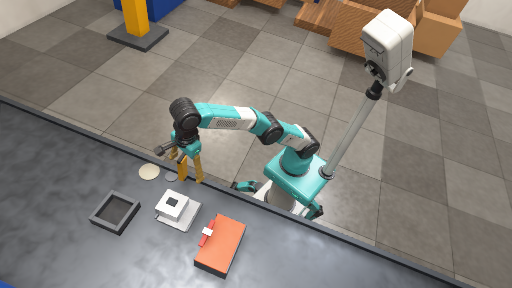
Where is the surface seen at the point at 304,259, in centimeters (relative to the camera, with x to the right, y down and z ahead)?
(19.6, 46.8, 118.8)

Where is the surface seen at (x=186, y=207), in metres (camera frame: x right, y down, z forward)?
(-0.291, 0.266, 1.230)

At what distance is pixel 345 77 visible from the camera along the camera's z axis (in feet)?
11.756

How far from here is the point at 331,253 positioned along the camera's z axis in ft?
4.006

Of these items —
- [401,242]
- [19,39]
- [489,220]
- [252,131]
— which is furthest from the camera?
[19,39]

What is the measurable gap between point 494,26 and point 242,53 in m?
4.722

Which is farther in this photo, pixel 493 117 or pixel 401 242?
pixel 493 117

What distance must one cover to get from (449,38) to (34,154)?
448.0cm

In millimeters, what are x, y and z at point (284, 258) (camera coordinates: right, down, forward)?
(114, 460, 1178)

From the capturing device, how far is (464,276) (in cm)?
218.1

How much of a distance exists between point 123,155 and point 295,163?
818mm

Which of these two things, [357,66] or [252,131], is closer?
[252,131]

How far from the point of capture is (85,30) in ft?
11.156

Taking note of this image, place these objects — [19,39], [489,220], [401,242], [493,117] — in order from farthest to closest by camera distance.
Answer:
[493,117]
[19,39]
[489,220]
[401,242]

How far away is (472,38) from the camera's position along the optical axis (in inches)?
190.50

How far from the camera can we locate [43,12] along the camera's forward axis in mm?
3427

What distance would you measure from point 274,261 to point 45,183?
1.003m

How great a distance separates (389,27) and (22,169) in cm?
150.3

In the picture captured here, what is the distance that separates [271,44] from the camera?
3806mm

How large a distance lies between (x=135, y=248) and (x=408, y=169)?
2.529 m

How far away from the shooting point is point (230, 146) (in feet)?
8.633

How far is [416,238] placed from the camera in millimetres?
2322

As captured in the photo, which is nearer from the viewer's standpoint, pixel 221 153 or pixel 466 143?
pixel 221 153
